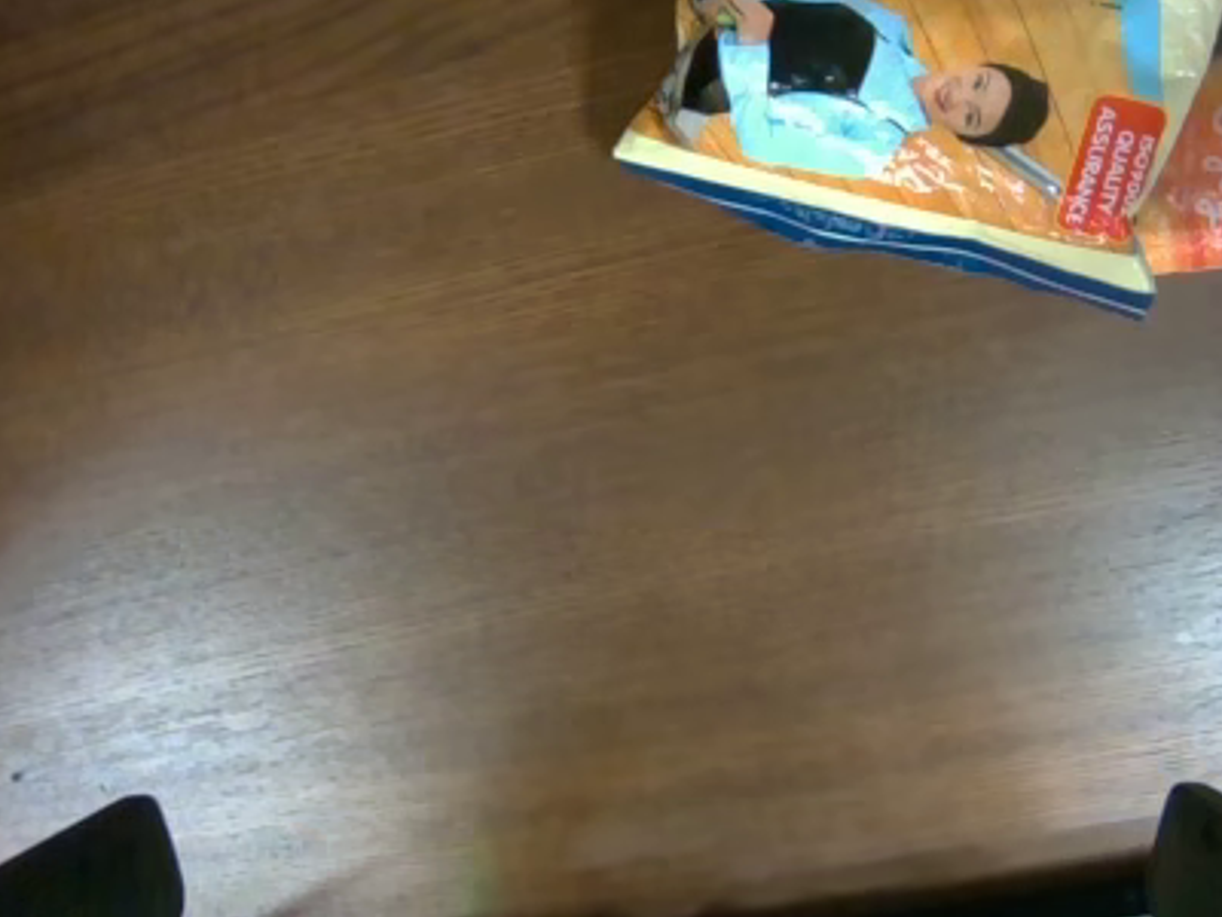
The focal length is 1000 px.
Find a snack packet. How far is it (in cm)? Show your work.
Position in the image: (924, 99)
Edge pixels: (678, 16), (1173, 125)
Size in pixels = sqrt((1173 - 678)^2 + (125 - 16)^2) = 507 px
Physical size: about 11.4 cm
Distance = focal length * physical size / size in pixels = 1000 * 11.4 / 507 = 22.5 cm
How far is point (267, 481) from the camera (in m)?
0.319
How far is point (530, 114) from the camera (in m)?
0.274
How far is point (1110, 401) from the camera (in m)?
0.298
